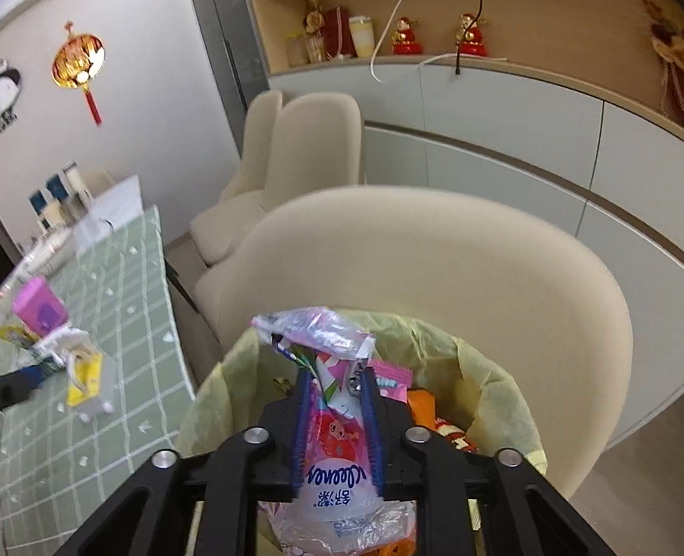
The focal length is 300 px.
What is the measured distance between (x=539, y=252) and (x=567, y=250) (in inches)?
0.85

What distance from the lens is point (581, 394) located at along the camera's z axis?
15.3cm

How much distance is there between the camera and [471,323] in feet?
0.640

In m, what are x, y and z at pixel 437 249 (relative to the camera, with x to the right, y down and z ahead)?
(0.065, -0.020, 0.198)

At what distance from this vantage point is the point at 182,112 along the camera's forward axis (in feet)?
5.258

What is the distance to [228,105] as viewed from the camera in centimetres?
166.2

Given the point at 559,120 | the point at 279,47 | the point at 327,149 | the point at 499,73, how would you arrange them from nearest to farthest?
the point at 559,120, the point at 499,73, the point at 327,149, the point at 279,47

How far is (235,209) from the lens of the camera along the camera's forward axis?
1.222 metres

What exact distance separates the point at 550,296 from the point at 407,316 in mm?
105

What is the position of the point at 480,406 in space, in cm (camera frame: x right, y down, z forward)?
(9.3, 8.3, 17.3)

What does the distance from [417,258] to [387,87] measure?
67.0 cm

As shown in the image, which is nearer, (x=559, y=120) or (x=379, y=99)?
(x=559, y=120)

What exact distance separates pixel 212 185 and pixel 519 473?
2.307m

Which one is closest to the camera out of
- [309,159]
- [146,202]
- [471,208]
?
[471,208]

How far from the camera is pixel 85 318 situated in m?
0.350

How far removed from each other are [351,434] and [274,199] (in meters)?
0.935

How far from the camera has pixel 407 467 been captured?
6.5cm

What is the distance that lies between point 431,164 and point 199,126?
1.737 meters

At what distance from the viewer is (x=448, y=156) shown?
0.647 m

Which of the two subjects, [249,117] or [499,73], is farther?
[249,117]

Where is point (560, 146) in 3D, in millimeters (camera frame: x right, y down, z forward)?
(394, -248, 407)

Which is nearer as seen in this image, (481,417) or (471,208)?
(481,417)

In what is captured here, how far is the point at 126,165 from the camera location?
1.542 metres
